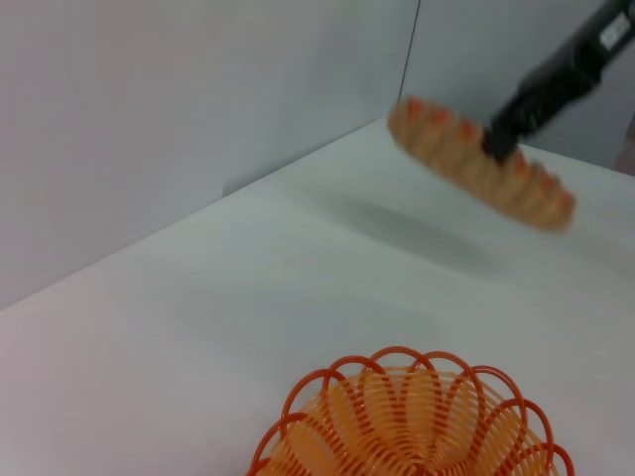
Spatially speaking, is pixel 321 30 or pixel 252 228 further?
pixel 321 30

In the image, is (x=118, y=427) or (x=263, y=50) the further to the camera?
(x=263, y=50)

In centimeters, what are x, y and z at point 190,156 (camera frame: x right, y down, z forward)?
(-10.1, -7.1, 50.8)

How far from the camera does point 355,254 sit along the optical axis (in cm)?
51.1

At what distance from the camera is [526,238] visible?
568 millimetres

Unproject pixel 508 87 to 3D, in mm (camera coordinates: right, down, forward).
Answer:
(258, -201, 797)

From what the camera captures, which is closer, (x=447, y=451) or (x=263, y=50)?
(x=447, y=451)

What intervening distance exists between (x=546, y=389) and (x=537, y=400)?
0.047 feet

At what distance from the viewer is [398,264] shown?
0.504 meters

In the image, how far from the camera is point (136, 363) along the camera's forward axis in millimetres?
372

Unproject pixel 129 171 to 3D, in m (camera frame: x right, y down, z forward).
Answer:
(-0.136, -0.052, 0.455)

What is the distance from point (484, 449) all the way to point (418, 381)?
0.153 ft

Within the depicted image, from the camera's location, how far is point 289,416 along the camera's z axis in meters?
0.282

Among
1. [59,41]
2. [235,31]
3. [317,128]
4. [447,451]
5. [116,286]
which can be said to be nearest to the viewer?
[447,451]

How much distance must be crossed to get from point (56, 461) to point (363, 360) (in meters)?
0.163

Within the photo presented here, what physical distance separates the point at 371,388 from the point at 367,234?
0.237 metres

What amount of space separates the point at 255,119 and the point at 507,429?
368 mm

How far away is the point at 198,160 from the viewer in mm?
521

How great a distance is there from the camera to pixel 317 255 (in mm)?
503

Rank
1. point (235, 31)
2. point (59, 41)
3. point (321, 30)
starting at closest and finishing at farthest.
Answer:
point (59, 41)
point (235, 31)
point (321, 30)

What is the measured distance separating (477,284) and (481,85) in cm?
41.4

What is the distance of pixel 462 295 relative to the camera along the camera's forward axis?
1.555 ft

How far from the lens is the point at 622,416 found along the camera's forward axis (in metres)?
0.377
